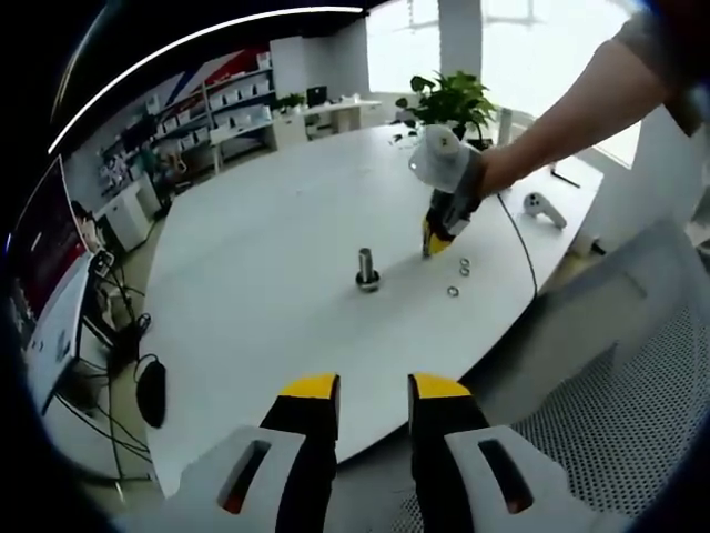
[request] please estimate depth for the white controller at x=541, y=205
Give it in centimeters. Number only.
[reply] 46.0
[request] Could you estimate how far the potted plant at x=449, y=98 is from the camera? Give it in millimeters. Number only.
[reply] 715
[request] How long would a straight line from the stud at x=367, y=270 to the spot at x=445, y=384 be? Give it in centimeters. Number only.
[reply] 24.4
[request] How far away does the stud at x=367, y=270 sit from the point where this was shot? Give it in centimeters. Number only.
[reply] 32.9
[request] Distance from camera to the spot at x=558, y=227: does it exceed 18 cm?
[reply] yes
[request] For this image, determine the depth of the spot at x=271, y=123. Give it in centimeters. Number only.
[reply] 225.8
